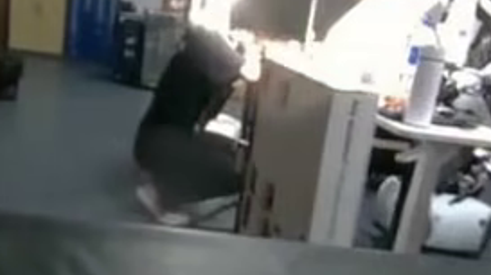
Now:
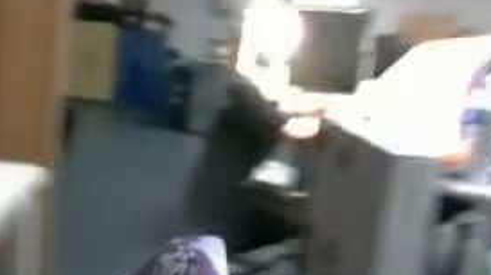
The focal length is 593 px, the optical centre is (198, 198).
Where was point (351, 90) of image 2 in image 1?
[300, 37]
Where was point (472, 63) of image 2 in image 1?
[419, 10]
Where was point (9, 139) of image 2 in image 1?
out of view
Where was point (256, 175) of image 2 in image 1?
[204, 125]
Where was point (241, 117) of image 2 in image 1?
[188, 60]
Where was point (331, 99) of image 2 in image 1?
[280, 45]
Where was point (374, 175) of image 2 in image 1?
[315, 112]
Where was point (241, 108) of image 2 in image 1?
[189, 51]
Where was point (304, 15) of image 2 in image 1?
out of view
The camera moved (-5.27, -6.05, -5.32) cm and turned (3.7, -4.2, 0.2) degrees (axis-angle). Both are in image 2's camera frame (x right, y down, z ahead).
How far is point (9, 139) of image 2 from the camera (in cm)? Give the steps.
In image 1: out of view, so can't triangulate
Depth ~ 225.8 cm
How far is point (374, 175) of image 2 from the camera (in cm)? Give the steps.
In image 1: (315, 112)
Lens distortion: small
Without the rotation = (315, 112) rotated by (-3.7, 4.2, -0.2) degrees = (360, 149)
Parallax in y = 149 - 175 = -26 px
Pixels from centre = 149 - 198 = -49 px
Depth = (focal length * move down - pixels from centre * move ahead) / parallax = (593 * (-6.05) - (-49) * (-5.32)) / (-26) = (-3587.65 - 260.68) / (-26) = -3848.33 / (-26) = 148.0 cm
